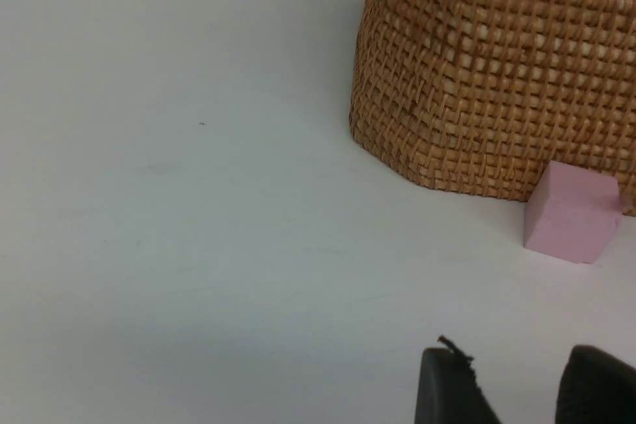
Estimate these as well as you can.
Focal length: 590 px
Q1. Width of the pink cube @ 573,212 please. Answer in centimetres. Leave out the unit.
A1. 4.5

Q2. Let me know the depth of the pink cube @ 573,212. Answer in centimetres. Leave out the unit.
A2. 28.3

